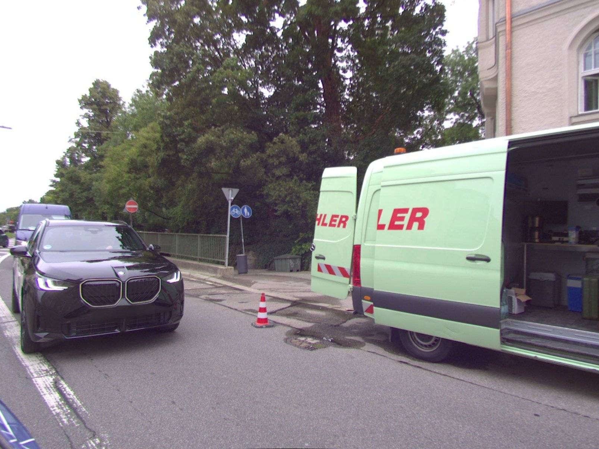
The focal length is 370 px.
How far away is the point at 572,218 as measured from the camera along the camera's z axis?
497cm

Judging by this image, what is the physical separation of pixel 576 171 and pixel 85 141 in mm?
55156

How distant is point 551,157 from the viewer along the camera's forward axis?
5.10 m

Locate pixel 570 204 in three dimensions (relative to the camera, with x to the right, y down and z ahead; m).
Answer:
(3.58, -0.25, 5.00)

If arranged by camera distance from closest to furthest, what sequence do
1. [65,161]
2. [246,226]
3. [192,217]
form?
1. [246,226]
2. [192,217]
3. [65,161]

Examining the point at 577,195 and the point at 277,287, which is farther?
the point at 277,287

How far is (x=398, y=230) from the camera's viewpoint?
15.4ft

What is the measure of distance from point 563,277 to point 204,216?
74.1 feet

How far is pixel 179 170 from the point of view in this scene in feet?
60.6

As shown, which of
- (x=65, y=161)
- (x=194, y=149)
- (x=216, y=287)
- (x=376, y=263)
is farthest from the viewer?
(x=65, y=161)

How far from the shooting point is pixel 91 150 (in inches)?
1953

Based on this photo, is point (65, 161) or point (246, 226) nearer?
point (246, 226)

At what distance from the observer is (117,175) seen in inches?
1046

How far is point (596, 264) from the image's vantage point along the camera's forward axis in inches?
187

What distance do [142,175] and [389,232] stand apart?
28.1 m

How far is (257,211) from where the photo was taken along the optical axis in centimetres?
2513

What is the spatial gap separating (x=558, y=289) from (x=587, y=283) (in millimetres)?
336

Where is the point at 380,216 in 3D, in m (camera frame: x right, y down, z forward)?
(1.09, -0.11, 5.06)

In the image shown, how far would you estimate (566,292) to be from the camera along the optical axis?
498 cm

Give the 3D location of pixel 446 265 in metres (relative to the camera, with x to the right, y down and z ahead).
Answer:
(1.63, 0.44, 4.17)

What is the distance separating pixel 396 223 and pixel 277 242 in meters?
15.7

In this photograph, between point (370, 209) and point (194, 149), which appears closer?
point (370, 209)

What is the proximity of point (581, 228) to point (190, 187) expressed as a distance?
76.2 ft
